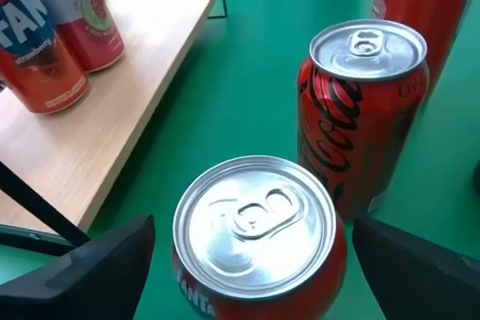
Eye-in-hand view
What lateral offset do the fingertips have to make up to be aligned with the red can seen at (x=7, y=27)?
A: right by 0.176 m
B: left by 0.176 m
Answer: B
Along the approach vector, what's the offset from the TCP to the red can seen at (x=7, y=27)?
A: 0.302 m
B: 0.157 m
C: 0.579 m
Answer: B
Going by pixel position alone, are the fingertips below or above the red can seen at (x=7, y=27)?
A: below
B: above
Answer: A
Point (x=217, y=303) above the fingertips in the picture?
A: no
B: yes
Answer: A
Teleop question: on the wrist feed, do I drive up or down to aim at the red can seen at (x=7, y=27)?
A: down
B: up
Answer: B
